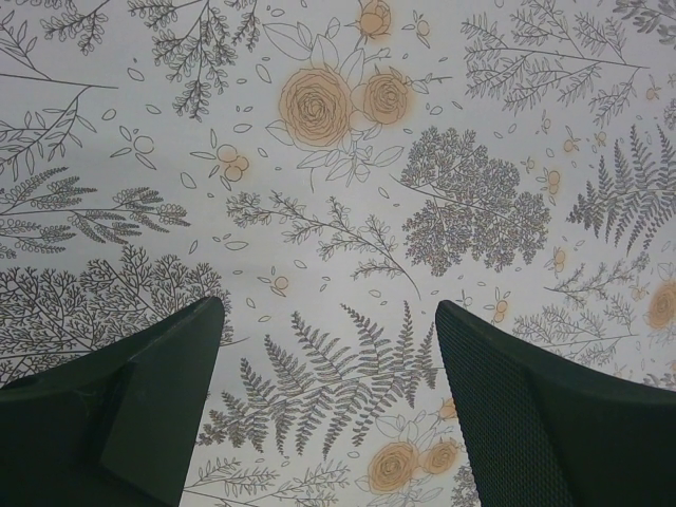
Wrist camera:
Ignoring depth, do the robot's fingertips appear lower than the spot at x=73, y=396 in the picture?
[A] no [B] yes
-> [A]
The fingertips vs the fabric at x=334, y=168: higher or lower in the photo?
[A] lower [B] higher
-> [A]
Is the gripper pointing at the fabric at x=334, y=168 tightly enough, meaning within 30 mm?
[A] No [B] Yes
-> [B]
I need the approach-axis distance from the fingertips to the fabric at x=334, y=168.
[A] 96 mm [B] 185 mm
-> [A]
